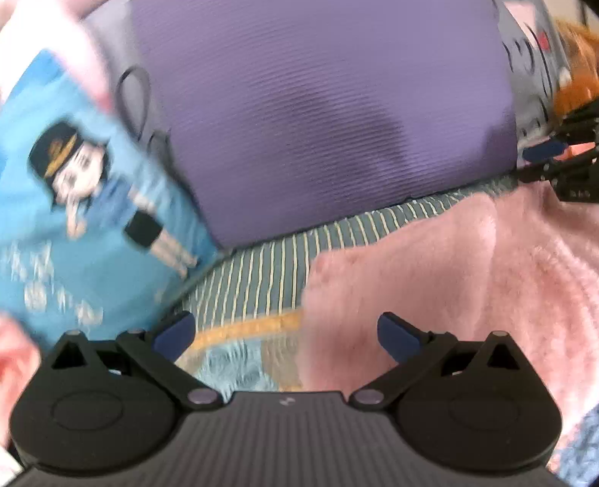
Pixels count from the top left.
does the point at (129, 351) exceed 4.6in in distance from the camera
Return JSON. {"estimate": false}
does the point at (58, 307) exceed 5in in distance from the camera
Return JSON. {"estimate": true}
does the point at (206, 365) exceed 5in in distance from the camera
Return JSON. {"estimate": true}
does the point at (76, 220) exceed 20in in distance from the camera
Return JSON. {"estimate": false}
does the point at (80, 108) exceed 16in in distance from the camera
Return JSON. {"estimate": false}
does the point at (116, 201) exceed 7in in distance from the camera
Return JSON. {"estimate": true}
